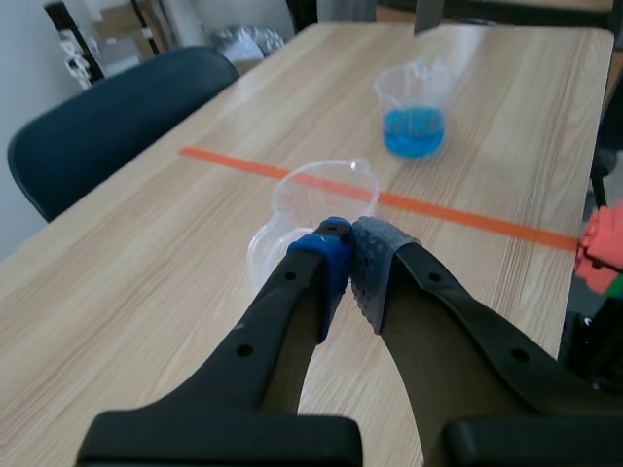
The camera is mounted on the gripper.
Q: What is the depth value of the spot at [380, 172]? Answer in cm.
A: Close to 48.0 centimetres.
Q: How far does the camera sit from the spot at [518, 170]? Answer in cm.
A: Roughly 44.6 centimetres from the viewpoint.
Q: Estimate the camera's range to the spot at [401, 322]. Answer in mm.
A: Roughly 81 millimetres from the viewpoint.
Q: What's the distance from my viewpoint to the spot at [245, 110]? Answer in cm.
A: Estimated at 65.1 centimetres.
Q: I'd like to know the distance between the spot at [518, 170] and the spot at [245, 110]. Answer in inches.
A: About 17.1 inches apart.
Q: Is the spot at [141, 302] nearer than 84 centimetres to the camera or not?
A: yes
